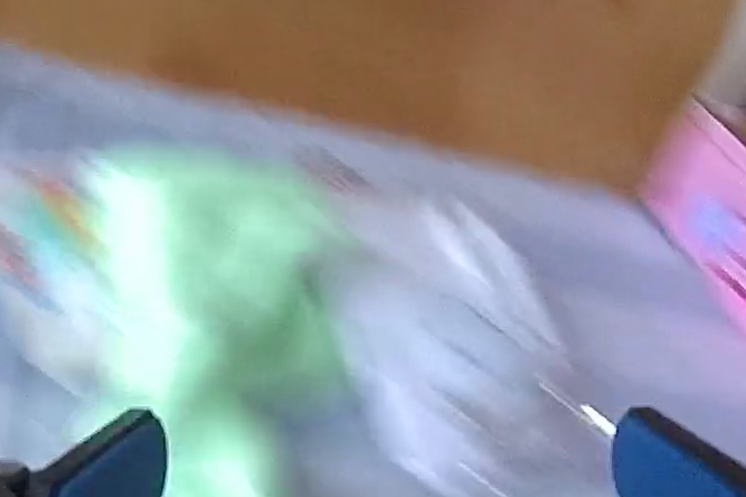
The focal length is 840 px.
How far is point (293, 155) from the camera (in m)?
0.361
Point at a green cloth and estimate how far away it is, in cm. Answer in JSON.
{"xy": [210, 243], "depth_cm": 21.4}
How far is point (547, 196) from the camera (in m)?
0.442
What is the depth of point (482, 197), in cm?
40.6
